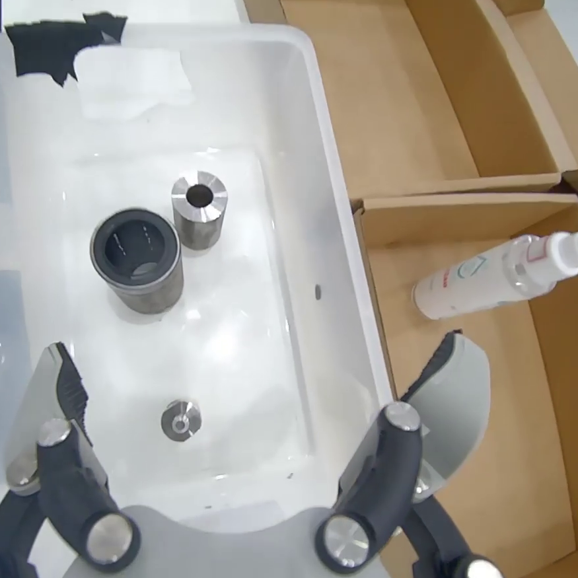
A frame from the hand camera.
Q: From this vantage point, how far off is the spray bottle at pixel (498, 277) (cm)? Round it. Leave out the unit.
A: 20
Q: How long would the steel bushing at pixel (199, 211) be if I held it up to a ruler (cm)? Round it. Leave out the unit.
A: 5
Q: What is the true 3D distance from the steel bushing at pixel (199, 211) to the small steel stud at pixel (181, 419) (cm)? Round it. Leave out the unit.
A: 14
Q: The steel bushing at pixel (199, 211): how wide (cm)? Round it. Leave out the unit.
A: 3
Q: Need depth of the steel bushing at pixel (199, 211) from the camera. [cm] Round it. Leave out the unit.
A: 21
